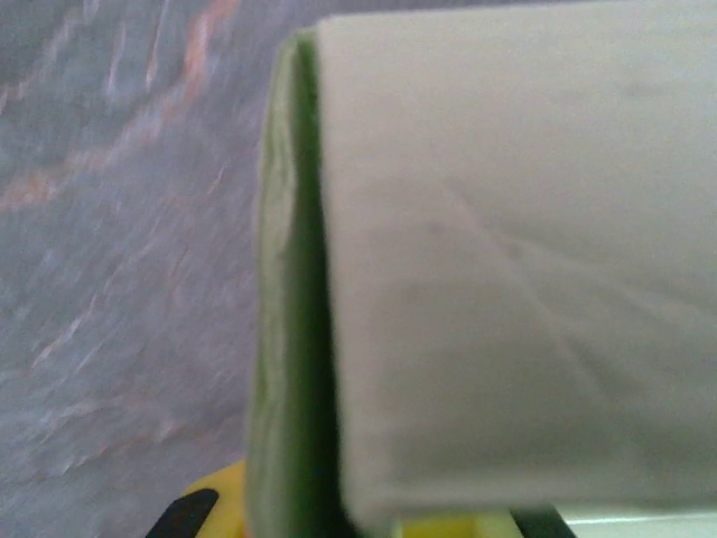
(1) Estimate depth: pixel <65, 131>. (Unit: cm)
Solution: 15.1 cm.
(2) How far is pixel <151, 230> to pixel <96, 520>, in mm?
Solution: 125 mm.
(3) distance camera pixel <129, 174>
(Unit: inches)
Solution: 6.1 in.
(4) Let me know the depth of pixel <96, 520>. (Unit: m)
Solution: 0.182 m.
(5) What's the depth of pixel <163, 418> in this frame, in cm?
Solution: 17.4 cm.
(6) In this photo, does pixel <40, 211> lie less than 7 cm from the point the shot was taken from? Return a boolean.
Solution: False
